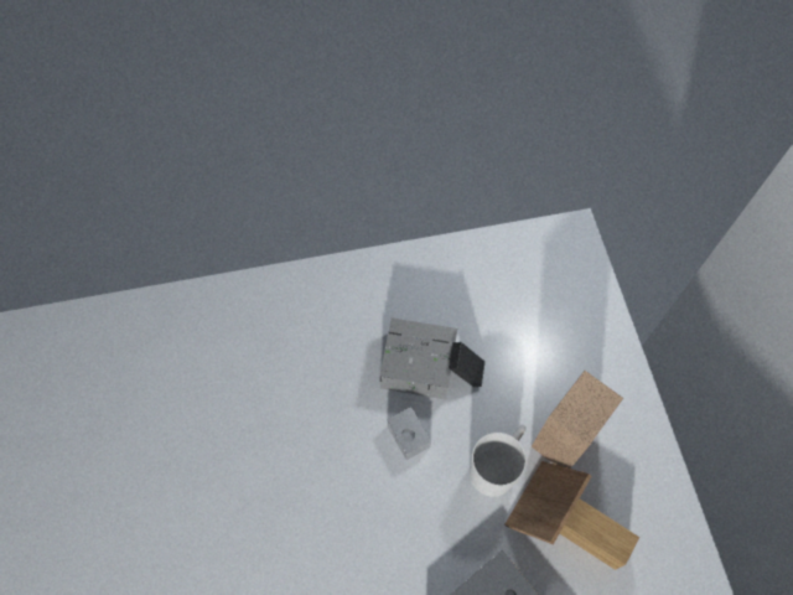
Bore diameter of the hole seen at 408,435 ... 0.02 m
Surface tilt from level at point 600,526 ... 0°
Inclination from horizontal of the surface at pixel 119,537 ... 0°
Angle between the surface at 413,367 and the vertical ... 90°
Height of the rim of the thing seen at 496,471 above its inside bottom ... 0.08 m
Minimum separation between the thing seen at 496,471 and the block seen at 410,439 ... 0.06 m
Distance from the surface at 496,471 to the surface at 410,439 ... 0.13 m
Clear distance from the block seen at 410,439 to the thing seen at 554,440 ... 0.15 m
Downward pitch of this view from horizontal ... 64°
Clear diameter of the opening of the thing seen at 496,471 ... 0.07 m
